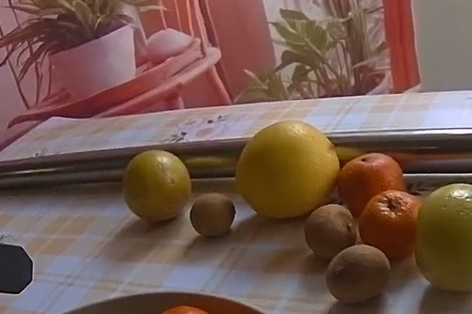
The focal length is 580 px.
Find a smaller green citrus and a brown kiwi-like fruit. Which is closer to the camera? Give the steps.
Smaller green citrus: at (156, 184), depth ≈ 36.3 cm
Brown kiwi-like fruit: at (359, 274), depth ≈ 25.9 cm
Comparison: 25.9 < 36.3
Answer: brown kiwi-like fruit
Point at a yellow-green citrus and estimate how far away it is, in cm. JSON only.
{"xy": [463, 236], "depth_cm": 23.5}
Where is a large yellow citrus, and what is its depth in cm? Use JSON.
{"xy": [288, 169], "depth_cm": 32.2}
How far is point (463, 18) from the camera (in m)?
1.292
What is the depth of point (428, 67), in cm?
138.4
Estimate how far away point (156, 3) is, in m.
0.857
